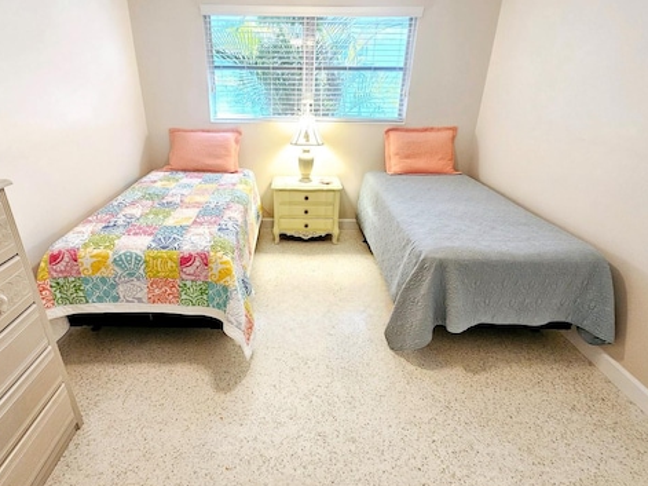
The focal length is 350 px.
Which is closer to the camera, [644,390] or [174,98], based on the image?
[644,390]

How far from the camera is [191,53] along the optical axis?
2.73 meters

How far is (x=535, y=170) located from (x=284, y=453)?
2248 millimetres

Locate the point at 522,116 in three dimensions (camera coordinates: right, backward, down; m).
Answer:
(1.35, -2.57, -0.88)

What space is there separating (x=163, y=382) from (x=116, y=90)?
2101 mm

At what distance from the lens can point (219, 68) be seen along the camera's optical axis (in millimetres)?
2856

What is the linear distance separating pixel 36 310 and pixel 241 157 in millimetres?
2244

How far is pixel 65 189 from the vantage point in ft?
6.07

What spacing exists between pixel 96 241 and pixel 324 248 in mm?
1790

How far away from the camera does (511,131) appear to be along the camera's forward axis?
2.69m

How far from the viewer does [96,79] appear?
7.08 feet

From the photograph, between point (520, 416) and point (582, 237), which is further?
point (582, 237)

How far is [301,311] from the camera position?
2163 mm

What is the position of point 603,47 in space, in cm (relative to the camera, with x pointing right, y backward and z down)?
(139, -190, -99)

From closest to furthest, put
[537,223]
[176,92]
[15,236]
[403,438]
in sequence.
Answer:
[15,236] → [403,438] → [537,223] → [176,92]

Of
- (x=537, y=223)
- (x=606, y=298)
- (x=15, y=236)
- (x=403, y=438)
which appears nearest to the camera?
(x=15, y=236)

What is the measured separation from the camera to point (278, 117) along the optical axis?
3.00 meters

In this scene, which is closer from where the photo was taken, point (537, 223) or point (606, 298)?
point (606, 298)

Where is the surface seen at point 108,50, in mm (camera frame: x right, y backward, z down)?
(-1521, -2284, -1348)

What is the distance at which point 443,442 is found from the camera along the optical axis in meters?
1.44

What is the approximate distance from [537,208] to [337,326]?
58.9 inches

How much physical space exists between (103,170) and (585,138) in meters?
2.92

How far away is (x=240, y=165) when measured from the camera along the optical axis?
10.2ft
